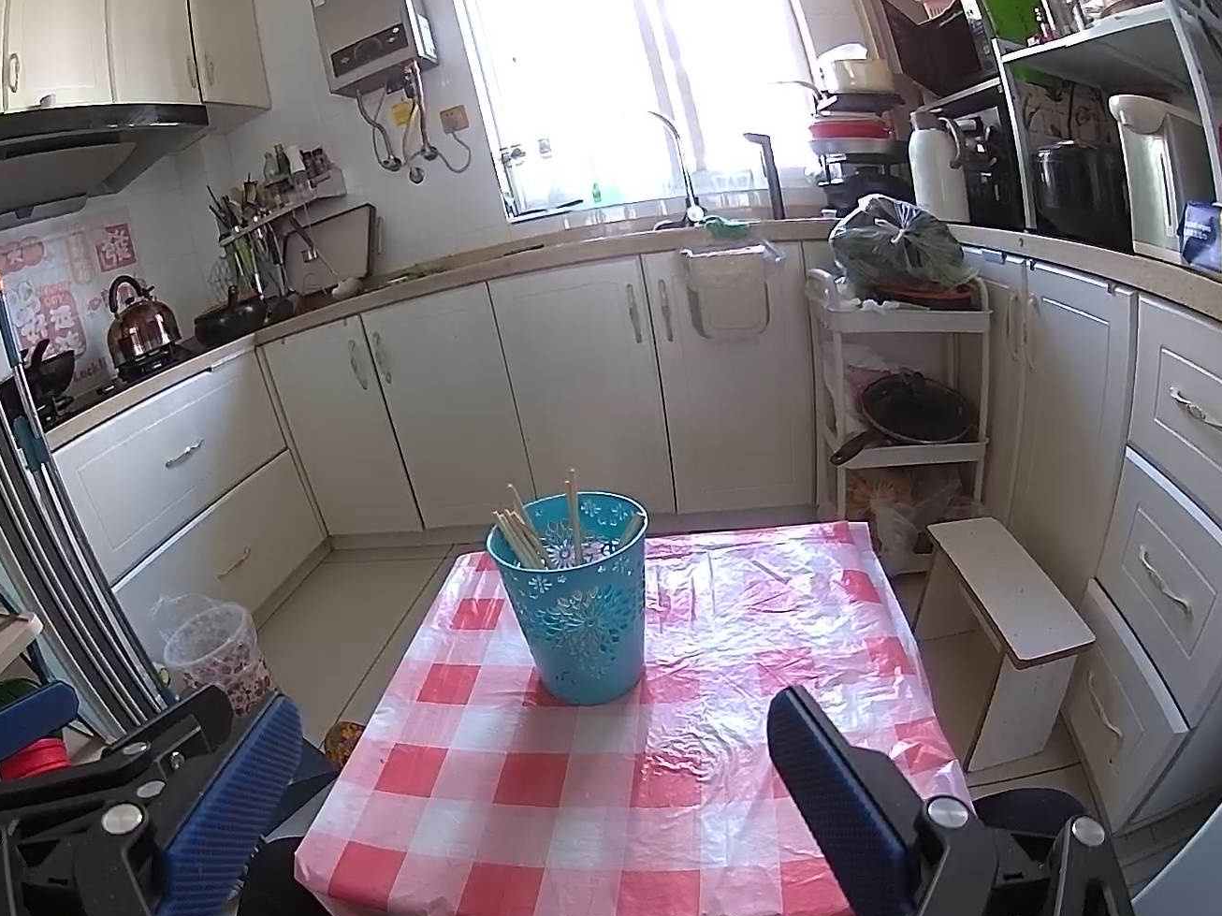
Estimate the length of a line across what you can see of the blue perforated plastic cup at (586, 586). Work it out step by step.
Real size ≈ 11.6 cm
Endpoints: (502, 584), (645, 589)
Apparent size = √((645 - 502)² + (589 - 584)²) = 143 px
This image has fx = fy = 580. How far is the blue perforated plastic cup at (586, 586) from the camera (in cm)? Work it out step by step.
Distance = focal length · real size / apparent size = 580 · 11.6 / 143 = 47.0 cm
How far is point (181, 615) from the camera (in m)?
1.106
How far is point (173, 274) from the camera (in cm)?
167.1
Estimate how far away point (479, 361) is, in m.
1.389
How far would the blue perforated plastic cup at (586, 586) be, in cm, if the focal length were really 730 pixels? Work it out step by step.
Distance = focal length · real size / apparent size = 730 · 11.6 / 143 = 59.2 cm
